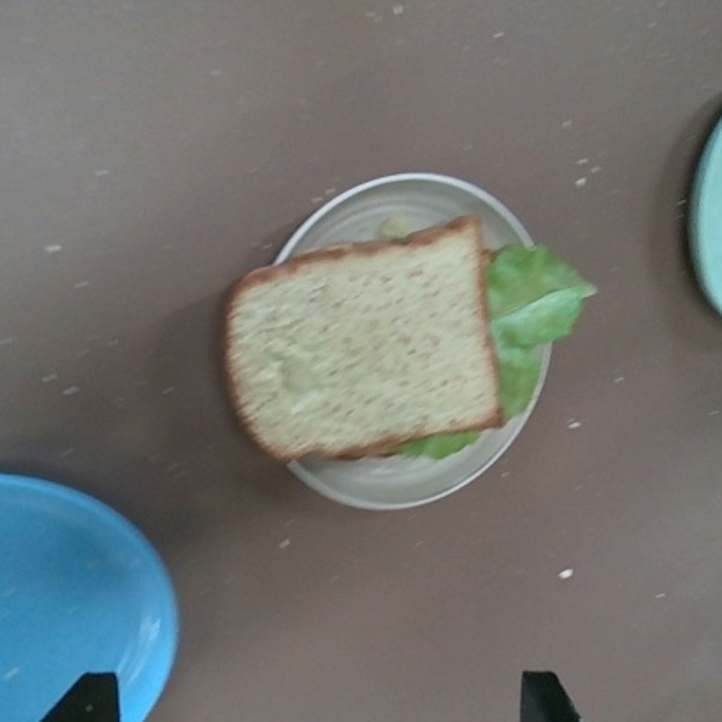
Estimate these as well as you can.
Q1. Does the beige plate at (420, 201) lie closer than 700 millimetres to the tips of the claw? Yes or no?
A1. Yes

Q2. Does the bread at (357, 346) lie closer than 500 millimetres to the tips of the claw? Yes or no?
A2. Yes

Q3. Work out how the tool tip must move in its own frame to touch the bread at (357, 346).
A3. Right: 5 millimetres; up: 88 millimetres; forward: 209 millimetres

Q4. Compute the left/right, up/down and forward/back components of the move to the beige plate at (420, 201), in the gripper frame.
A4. Right: 42 millimetres; up: 174 millimetres; forward: 248 millimetres

